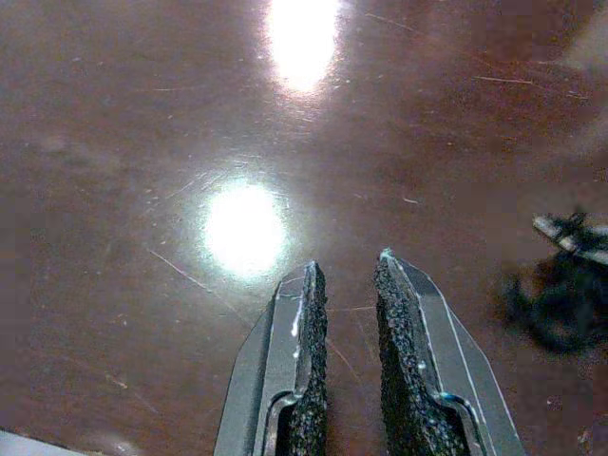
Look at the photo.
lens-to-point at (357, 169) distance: 18.2 centimeters
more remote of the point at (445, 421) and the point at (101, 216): The point at (101, 216)
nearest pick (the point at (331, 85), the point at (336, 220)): The point at (336, 220)
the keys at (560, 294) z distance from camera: 14.9 centimeters
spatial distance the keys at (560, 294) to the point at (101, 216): 19.0 centimeters
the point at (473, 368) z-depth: 6.8 centimeters
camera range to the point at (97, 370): 13.0 centimeters
